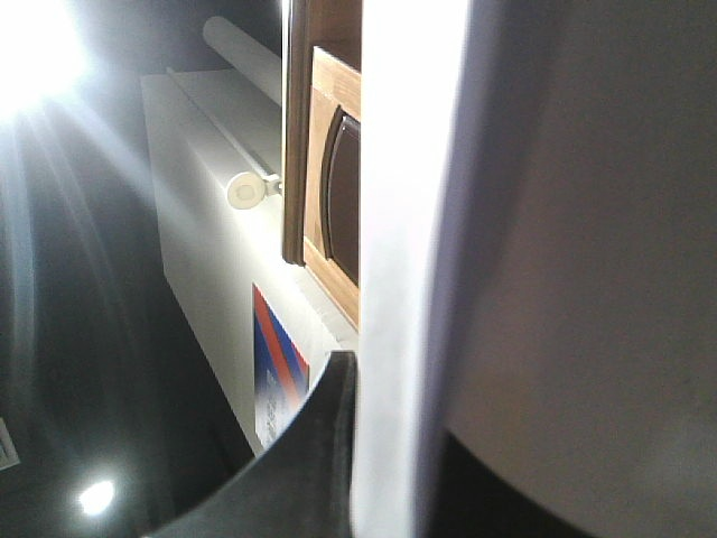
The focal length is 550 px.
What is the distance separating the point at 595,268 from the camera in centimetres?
27.8

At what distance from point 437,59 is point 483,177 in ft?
0.173

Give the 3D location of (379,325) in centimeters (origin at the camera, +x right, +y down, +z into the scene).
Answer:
(0.4, 1.3, 10.0)

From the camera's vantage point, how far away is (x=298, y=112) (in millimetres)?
923

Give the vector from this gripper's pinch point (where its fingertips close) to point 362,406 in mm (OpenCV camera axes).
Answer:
(1, -3, -24)

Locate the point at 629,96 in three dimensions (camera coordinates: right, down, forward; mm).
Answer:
(133, -77, 275)

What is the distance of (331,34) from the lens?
0.850m

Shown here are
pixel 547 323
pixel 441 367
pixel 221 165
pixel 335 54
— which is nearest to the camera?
pixel 441 367

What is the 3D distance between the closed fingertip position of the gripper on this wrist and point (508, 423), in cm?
9.7

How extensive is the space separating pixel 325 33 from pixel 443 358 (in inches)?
31.75

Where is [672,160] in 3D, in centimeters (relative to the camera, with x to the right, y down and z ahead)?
(17.6, -5.2, 31.3)

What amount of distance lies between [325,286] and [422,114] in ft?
3.014

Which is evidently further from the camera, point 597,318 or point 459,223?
point 597,318

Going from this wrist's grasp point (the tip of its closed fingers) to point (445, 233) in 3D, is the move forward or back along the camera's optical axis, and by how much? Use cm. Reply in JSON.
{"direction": "back", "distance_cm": 2.2}

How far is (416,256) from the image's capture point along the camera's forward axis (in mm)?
92

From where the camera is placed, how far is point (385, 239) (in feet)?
0.319

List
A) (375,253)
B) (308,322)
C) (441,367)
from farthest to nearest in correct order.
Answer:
(308,322) > (441,367) > (375,253)

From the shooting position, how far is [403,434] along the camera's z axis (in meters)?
0.082

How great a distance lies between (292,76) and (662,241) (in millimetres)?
685

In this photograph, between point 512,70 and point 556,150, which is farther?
point 556,150

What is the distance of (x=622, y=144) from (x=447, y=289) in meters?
0.199

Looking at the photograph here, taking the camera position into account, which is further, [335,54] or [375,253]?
[335,54]

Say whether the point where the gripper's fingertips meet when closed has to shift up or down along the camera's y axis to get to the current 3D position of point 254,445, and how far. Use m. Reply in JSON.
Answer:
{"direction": "down", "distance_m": 0.600}

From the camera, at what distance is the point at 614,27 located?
258 millimetres

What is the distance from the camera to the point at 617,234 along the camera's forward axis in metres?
0.289

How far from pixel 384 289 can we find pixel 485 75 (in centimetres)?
3.9

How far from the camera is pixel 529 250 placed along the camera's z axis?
202mm
